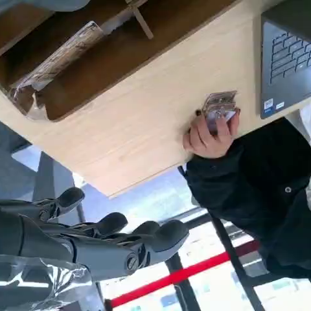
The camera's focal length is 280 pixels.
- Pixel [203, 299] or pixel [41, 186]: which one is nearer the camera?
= pixel [41, 186]
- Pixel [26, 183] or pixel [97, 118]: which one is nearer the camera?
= pixel [97, 118]
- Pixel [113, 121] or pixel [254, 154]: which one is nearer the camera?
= pixel [113, 121]
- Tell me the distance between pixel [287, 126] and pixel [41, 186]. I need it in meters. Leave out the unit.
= 1.117
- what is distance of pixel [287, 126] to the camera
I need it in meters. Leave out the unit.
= 0.799
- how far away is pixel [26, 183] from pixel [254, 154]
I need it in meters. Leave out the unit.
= 1.534
